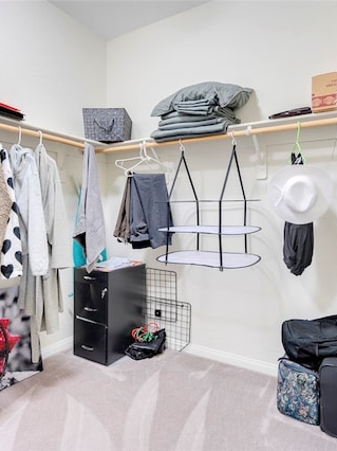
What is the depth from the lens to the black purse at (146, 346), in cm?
255.9
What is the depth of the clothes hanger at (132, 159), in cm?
290.4
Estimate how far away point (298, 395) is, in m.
1.792
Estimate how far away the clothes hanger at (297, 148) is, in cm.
201.0
